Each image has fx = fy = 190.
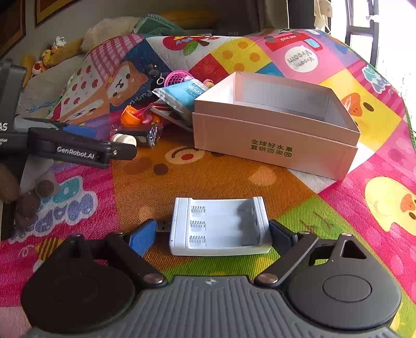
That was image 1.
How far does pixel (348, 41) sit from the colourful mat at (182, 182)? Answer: 335.1 cm
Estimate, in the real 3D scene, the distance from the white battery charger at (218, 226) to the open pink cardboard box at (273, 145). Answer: 12.2 cm
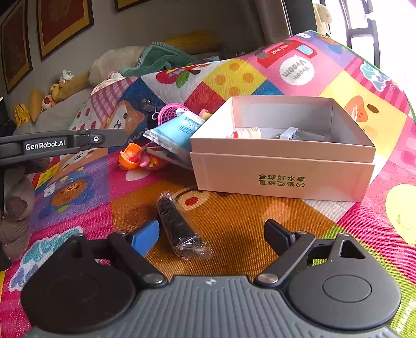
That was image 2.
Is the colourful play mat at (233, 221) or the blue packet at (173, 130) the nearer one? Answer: the colourful play mat
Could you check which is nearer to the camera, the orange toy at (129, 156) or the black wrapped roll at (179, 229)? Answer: the black wrapped roll
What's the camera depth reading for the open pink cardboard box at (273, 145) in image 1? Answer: 20.7 cm
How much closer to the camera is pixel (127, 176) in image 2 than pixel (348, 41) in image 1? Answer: 150.9 cm
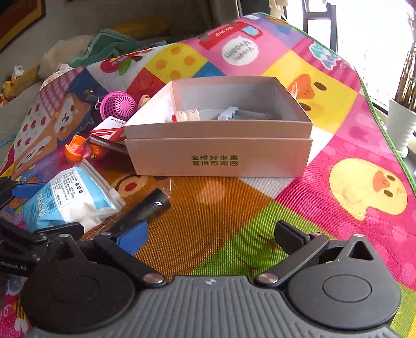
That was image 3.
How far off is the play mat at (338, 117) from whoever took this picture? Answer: 30.3 cm
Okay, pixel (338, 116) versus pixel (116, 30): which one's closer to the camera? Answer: pixel (338, 116)
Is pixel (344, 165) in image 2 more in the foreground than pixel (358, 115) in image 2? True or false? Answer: true
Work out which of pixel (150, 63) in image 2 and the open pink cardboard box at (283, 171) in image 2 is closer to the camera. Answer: the open pink cardboard box at (283, 171) in image 2
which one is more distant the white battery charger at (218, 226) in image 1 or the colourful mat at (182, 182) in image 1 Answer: the colourful mat
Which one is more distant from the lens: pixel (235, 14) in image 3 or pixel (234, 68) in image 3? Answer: pixel (235, 14) in image 3
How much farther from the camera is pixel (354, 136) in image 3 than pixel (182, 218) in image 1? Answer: 12.9 cm
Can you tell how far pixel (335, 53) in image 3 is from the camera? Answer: 36.7 cm
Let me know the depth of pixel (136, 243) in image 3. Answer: 10.9 cm
